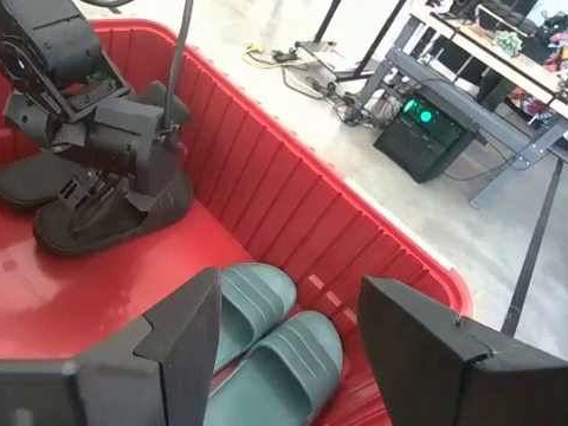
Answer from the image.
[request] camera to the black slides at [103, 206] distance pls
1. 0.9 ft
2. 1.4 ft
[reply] 2. 1.4 ft
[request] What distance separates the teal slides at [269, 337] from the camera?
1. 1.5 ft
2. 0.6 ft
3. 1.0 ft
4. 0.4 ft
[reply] 1. 1.5 ft
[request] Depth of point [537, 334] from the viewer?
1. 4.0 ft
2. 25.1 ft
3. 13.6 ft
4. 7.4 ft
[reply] 4. 7.4 ft
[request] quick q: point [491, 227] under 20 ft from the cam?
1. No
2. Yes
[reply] 2. Yes
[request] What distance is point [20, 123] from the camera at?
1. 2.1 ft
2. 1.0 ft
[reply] 2. 1.0 ft
